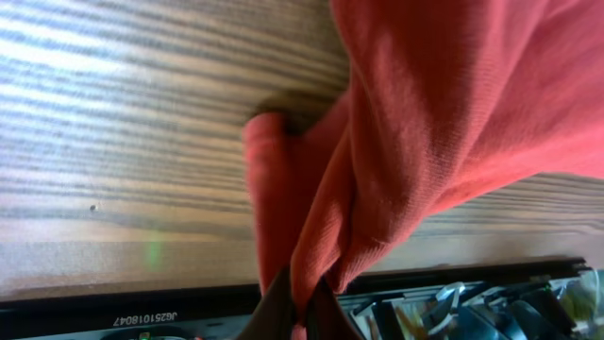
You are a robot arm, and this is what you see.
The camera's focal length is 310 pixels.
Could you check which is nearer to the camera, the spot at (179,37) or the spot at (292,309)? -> the spot at (292,309)
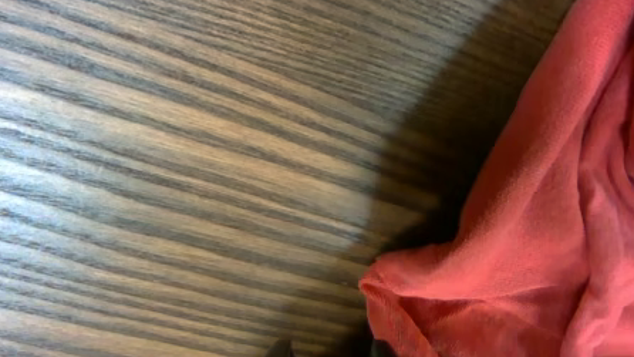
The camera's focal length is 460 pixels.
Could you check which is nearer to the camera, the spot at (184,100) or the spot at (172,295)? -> the spot at (184,100)
